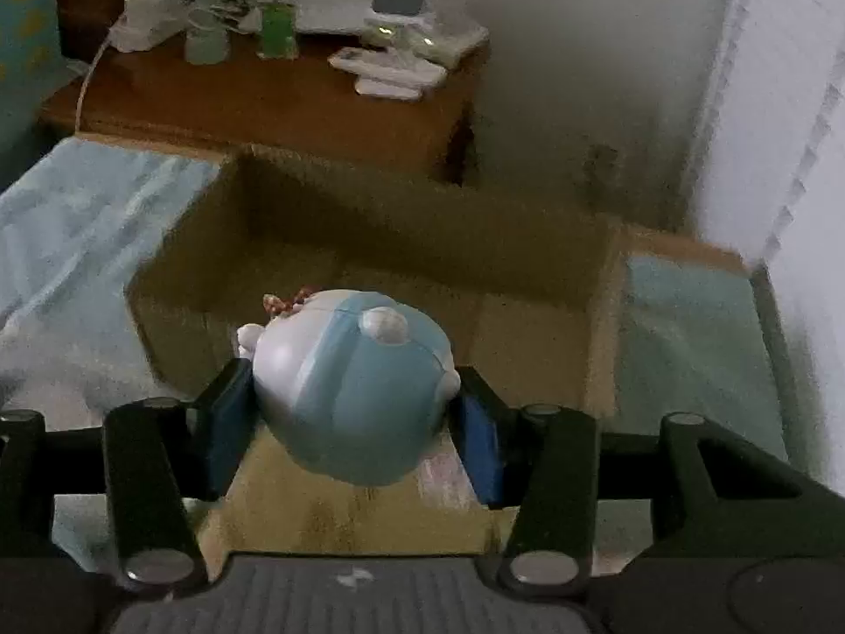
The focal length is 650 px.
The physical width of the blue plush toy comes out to 37 mm.
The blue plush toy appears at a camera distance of 113 mm.
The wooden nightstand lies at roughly 718 mm from the camera.
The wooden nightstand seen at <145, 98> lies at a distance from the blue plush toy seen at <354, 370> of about 679 mm.
